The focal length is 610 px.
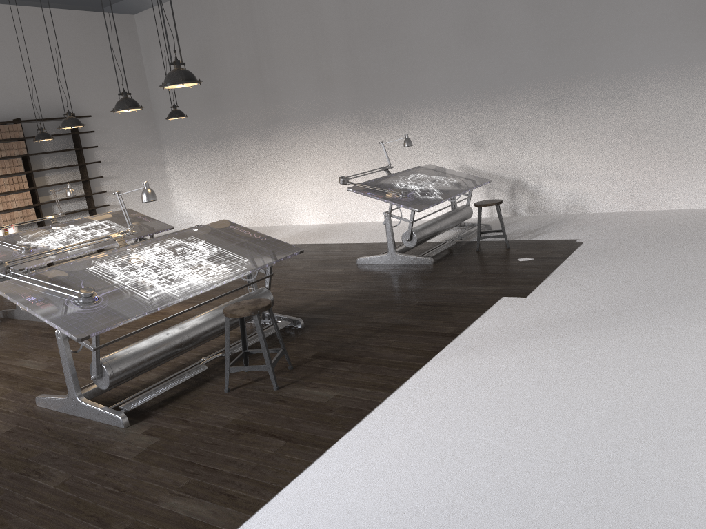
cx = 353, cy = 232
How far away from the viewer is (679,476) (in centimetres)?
244

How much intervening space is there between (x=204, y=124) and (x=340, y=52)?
134 inches

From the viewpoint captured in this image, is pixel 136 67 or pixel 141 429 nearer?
pixel 141 429

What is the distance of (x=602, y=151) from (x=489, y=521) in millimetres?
6466

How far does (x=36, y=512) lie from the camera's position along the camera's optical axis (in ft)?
9.40

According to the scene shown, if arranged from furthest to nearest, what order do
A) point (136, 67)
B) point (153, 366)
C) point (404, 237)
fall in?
point (136, 67), point (404, 237), point (153, 366)

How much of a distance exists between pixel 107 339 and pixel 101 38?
7.87m

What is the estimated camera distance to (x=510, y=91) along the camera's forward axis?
8296 millimetres

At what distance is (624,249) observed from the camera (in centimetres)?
602

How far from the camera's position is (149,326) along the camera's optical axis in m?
4.03

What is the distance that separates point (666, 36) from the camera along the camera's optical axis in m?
7.16

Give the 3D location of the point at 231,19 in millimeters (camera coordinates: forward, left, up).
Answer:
(10691, 2131, 3733)

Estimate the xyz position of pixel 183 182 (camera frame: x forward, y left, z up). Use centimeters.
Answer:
(1230, 341, 102)

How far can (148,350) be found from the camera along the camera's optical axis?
13.2 ft

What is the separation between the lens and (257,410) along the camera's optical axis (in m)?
3.61

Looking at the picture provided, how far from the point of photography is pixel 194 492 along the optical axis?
2836 mm

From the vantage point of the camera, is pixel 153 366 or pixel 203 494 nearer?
pixel 203 494

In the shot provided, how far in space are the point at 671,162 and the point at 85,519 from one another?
7.21 meters

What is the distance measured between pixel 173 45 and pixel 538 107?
7099 mm

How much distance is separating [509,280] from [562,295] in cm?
67

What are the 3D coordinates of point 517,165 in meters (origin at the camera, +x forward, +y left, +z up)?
(8.47, -2.28, 0.93)

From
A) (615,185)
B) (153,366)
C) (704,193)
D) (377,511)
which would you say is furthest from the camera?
(615,185)
